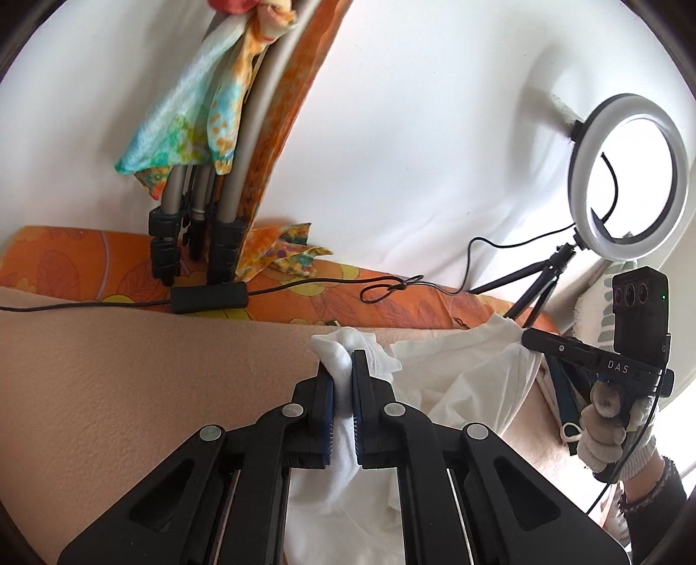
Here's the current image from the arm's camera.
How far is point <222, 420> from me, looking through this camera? I'd estimate 0.155 m.
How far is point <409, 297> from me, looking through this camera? I'd estimate 0.348 m.
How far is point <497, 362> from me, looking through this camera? I'd estimate 0.191 m.
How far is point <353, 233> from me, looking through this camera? I'd estimate 0.297 m.
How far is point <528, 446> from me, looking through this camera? I'd estimate 0.248 m.
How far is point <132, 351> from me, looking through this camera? I'd estimate 0.152 m.
